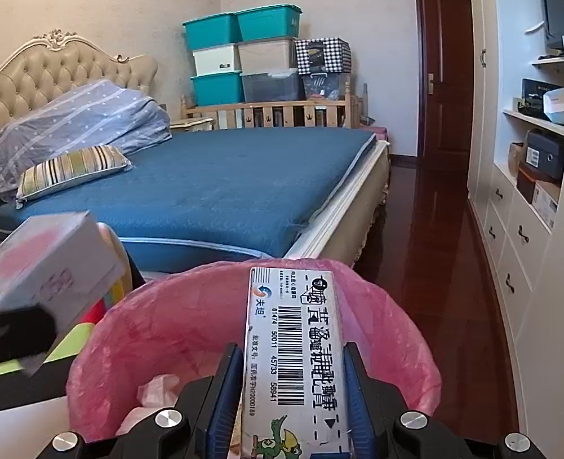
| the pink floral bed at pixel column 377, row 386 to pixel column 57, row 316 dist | Not found |
| depth of pixel column 312, row 189 | 1016 mm |
| depth reading for pixel column 334, row 136 | 1786 mm |
| the blue bed at pixel column 232, row 185 camera depth | 1050 mm |
| pixel of the barcode | column 292, row 360 |
| open pink-lined bin (x, y) | column 154, row 326 |
